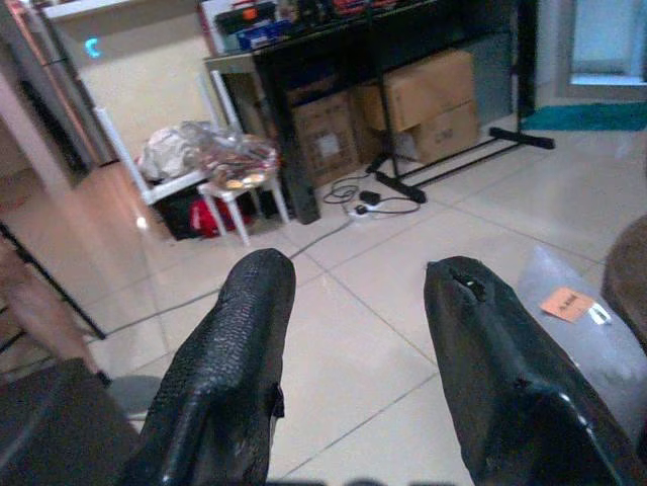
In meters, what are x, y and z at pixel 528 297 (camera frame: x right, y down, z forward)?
(0.282, 0.079, 0.582)

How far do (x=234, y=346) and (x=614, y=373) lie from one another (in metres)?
0.510

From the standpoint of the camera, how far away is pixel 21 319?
39.66 inches

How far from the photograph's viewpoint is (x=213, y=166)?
1542 mm

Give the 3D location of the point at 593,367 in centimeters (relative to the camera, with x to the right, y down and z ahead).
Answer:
(29.1, 13.8, 45.1)

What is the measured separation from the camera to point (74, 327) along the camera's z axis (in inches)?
42.65

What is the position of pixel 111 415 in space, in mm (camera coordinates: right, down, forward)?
(-474, 379, 890)

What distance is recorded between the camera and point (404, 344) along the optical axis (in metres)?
1.050

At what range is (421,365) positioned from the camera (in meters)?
0.985

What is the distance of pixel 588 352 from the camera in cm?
46.2

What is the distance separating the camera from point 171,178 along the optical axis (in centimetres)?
179.8

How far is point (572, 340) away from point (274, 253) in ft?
1.659

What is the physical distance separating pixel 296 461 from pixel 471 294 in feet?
2.987

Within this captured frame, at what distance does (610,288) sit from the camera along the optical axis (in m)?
0.584

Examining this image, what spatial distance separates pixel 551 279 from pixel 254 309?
60.1cm

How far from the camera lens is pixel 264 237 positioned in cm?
170.9

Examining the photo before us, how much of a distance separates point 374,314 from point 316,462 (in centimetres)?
43.3
